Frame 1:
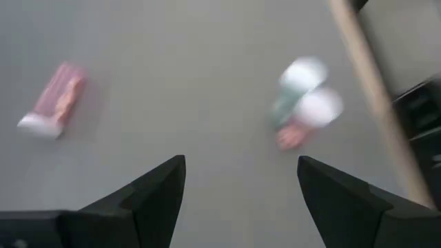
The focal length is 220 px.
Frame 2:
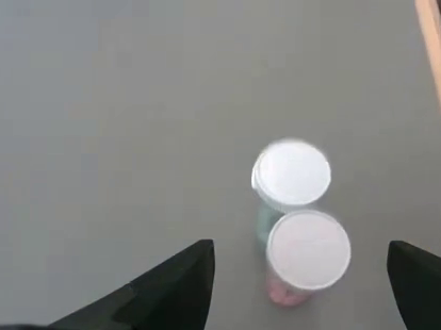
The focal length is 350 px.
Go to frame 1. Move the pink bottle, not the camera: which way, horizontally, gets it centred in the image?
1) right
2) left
1
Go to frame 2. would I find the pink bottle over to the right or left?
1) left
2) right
2
